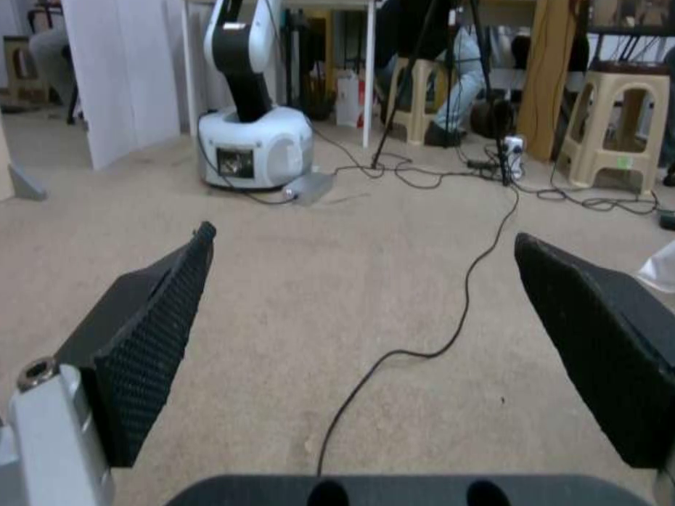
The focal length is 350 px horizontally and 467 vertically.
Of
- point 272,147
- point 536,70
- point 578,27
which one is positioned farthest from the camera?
point 536,70

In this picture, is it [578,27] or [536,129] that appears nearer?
[578,27]

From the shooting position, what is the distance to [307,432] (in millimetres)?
627

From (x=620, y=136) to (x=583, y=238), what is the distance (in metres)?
0.708

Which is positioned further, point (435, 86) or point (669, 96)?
point (435, 86)

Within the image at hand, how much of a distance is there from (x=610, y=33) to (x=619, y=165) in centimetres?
44.1

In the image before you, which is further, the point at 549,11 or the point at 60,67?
the point at 60,67

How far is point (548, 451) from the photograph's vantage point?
593mm

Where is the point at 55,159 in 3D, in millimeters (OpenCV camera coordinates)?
(-1509, -377, 1882)

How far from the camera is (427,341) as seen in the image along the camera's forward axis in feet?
2.670

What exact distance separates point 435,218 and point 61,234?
4.356 ft

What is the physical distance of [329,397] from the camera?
27.01 inches

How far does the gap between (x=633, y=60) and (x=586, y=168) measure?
1.397 ft

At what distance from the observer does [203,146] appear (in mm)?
1484

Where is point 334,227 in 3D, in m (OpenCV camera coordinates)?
(-0.011, -0.067, 1.284)

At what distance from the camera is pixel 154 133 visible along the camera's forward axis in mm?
2101

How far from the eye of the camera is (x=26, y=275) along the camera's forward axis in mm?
1002

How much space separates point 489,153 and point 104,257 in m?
1.947

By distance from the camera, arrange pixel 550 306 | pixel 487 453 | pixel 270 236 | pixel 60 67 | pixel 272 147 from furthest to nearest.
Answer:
1. pixel 60 67
2. pixel 272 147
3. pixel 270 236
4. pixel 487 453
5. pixel 550 306

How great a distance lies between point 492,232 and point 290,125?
2.861 ft

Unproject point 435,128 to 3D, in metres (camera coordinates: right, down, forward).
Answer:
(0.614, -0.582, 2.201)

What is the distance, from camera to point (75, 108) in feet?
8.240

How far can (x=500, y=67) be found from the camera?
8.620 ft
